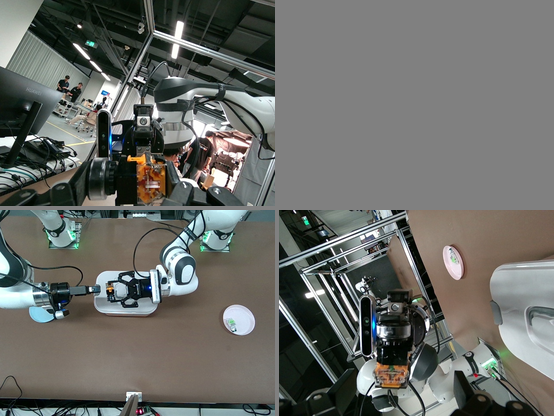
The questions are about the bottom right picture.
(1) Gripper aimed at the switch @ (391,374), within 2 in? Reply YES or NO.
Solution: NO
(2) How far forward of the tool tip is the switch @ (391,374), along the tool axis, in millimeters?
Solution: The switch @ (391,374) is 104 mm ahead.
